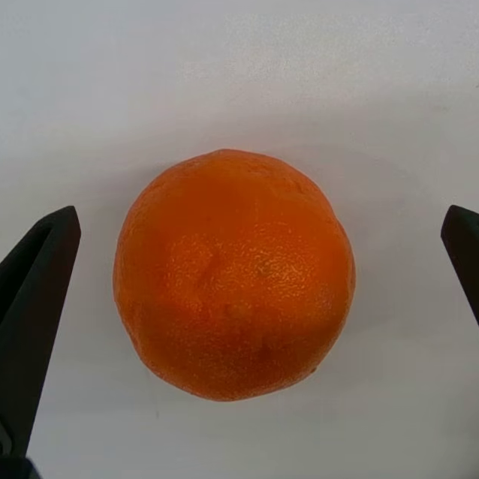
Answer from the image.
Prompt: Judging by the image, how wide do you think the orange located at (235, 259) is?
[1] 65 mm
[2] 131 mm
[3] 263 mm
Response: 1

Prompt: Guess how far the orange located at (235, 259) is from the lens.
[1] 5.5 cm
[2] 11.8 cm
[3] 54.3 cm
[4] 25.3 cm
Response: 2

